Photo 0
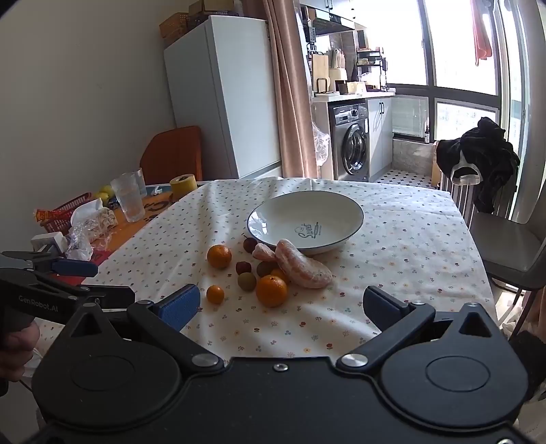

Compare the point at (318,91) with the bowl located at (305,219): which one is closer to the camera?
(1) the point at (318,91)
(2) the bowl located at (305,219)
2
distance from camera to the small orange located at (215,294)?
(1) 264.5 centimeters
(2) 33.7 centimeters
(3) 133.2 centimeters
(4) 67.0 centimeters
2
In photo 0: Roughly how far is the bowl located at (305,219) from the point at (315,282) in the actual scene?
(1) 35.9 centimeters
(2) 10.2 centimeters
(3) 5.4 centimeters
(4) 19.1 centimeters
4
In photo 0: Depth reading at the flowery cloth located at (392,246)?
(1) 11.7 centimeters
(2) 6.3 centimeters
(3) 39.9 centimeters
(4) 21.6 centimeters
3
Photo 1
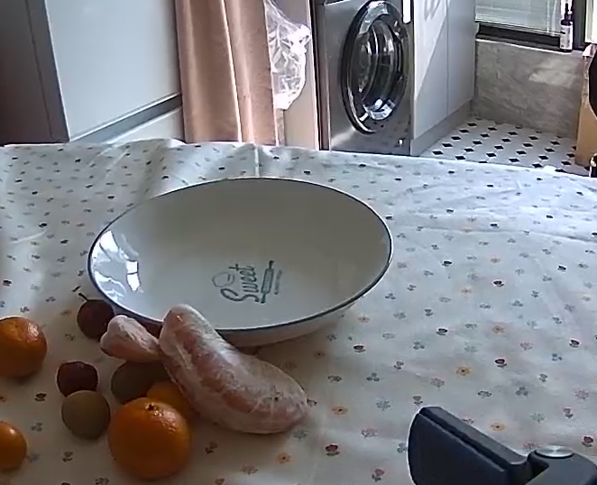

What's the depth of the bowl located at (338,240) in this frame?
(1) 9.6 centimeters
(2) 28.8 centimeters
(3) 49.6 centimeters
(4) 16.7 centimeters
3
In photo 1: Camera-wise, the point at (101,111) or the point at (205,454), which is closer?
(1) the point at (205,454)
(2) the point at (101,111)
1
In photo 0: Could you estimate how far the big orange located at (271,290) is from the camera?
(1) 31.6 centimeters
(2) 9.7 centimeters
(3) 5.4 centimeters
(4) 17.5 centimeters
1
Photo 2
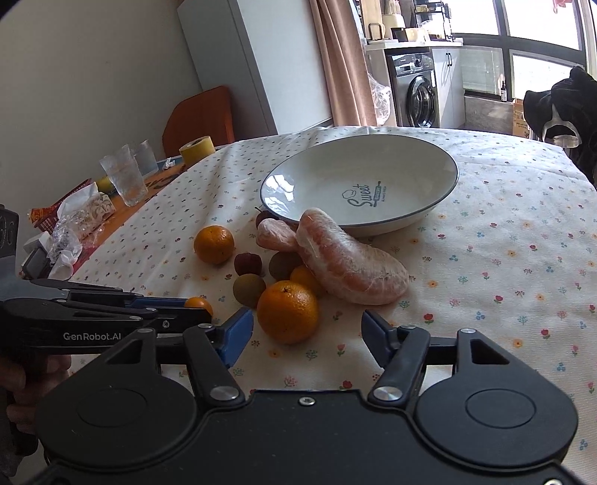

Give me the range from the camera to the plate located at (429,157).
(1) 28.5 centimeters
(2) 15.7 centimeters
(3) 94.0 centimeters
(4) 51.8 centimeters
1
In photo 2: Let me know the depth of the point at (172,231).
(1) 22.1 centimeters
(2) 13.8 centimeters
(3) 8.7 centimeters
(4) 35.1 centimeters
4
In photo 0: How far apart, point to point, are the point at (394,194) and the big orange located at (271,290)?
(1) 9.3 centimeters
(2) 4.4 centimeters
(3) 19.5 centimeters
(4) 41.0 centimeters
4
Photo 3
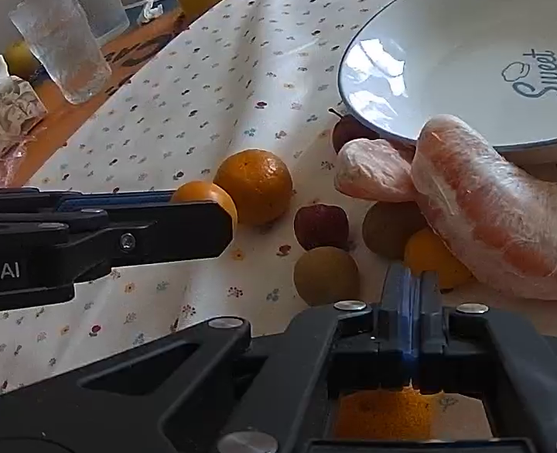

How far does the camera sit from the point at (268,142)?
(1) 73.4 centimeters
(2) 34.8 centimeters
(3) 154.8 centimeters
2
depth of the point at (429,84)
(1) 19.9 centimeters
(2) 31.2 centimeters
2
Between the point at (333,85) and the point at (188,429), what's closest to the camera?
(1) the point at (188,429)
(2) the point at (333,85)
1
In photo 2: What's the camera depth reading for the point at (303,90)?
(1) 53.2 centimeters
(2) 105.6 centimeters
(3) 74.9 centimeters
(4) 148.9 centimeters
2
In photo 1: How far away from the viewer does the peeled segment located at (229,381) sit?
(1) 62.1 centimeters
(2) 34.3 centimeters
2
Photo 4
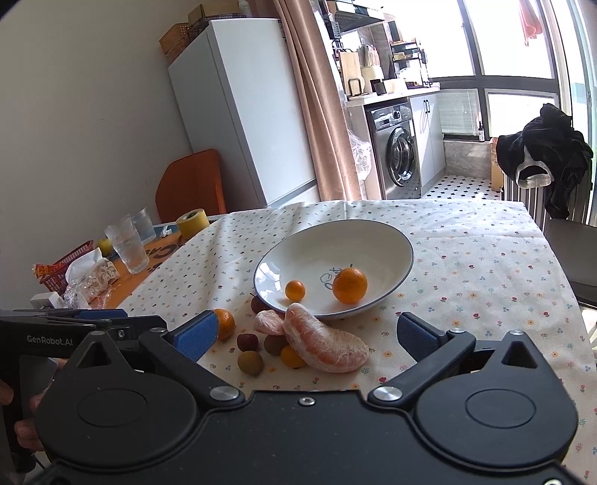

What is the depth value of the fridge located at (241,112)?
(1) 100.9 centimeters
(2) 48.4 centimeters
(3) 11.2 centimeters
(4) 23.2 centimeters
1
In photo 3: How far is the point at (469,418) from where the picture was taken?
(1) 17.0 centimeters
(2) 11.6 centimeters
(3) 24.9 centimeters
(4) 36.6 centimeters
1
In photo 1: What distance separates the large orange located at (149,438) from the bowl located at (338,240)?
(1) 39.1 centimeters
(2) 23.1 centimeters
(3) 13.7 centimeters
2
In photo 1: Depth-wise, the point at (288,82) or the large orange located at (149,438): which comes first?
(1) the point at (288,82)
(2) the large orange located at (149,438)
2
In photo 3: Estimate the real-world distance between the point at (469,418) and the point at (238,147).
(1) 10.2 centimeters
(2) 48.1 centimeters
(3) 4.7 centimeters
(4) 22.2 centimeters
4
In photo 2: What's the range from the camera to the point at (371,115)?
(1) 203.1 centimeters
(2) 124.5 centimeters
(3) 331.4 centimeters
2
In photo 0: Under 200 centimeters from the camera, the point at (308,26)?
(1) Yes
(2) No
1
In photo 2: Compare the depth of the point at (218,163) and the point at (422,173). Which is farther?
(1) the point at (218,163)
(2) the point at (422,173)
1
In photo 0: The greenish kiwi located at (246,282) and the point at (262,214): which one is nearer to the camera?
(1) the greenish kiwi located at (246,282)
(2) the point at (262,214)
1
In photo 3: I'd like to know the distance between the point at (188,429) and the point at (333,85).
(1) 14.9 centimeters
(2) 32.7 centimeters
2
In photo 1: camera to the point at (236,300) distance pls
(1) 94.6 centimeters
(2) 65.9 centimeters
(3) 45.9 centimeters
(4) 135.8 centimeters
3
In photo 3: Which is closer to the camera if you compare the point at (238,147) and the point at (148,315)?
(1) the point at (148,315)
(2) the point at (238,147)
1
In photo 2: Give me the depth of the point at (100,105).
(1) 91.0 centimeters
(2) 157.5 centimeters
1
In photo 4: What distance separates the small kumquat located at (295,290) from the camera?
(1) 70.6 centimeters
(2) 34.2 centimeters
2
